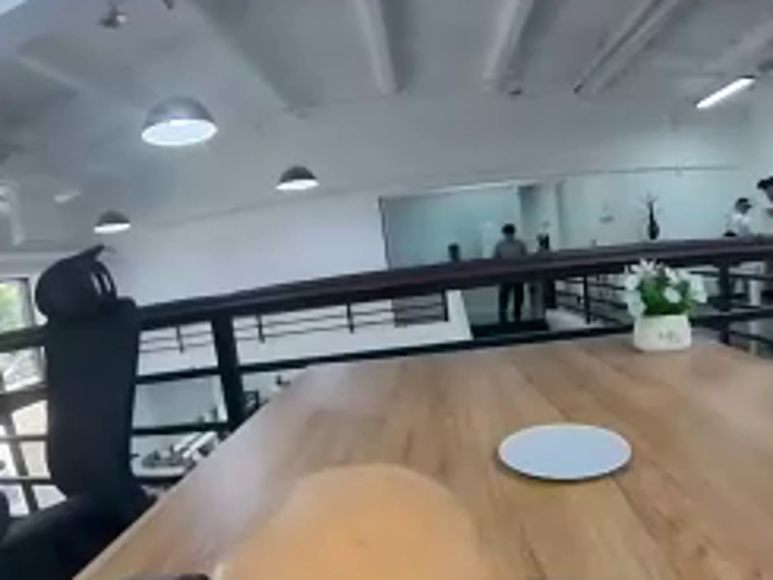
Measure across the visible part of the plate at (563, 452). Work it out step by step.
Physical span ≈ 16.1 cm
Opposite edges: (496, 453), (632, 453)
Span in pixels = 632 − 496 = 136 px
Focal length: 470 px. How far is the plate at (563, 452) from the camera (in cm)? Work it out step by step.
Distance from the camera = focal length × physical span / span in pixels = 470 × 16.1 / 136 = 55.6 cm
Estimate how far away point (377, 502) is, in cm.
9.9
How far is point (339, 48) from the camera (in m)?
5.03
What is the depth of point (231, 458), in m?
0.68
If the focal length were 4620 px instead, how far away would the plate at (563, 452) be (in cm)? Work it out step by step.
Distance from the camera = focal length × physical span / span in pixels = 4620 × 16.1 / 136 = 546.9 cm
